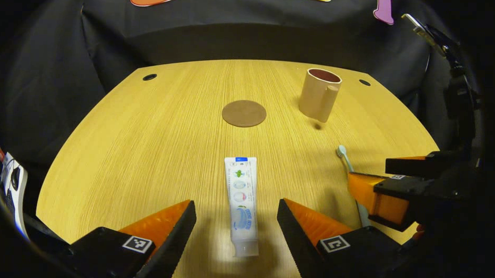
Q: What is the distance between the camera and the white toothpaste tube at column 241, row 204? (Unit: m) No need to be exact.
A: 0.17 metres
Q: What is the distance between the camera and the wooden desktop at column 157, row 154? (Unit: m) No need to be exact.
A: 0.24 metres
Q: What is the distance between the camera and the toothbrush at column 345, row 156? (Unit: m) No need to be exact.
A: 0.22 metres
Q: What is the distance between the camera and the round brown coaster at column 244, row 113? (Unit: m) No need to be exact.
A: 0.31 metres
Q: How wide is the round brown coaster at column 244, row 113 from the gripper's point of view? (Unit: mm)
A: 84 millimetres
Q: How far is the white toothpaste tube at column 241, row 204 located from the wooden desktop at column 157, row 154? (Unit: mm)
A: 158 millimetres
